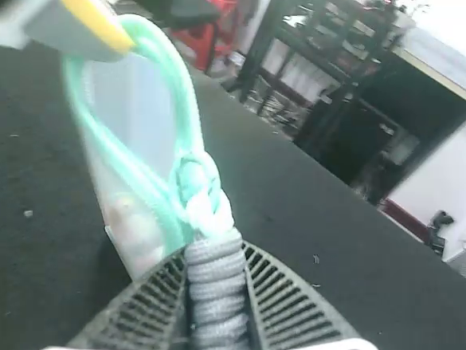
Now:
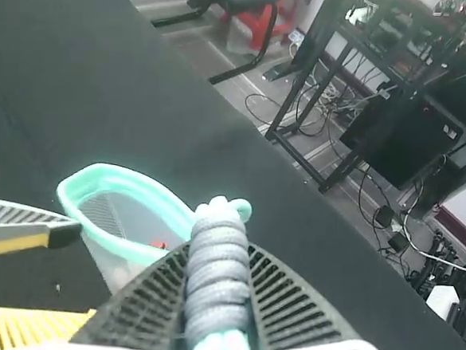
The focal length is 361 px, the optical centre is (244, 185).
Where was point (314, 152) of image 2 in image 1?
hidden
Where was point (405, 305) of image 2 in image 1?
[385, 234]
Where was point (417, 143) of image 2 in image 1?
[361, 140]
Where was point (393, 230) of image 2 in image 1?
hidden
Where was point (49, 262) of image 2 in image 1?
[17, 190]
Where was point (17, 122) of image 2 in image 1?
out of view
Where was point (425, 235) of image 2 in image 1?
hidden
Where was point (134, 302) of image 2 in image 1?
on the gripper
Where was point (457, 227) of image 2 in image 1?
[405, 221]
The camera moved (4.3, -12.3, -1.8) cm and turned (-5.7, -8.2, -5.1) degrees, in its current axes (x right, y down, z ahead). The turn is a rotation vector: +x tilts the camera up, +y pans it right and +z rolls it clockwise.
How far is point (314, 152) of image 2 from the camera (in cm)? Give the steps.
In image 1: hidden, so can't triangulate
Depth ≈ 182.4 cm
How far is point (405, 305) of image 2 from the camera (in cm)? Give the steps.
In image 1: (385, 234)
Lens distortion: small
Without the rotation = (385, 234) rotated by (5.7, 8.2, 5.1) degrees = (443, 215)
Shift in y = 215 − 305 = -90 px
Pixels from centre = 215 − 185 = 30 px
Depth = (focal length × move down − pixels from centre × move ahead) ÷ shift = (361 × (-12.3) − 30 × (-1.8)) ÷ (-90) = (-4440.3 − (-54)) ÷ (-90) = -4386.3 ÷ (-90) = 48.7 cm
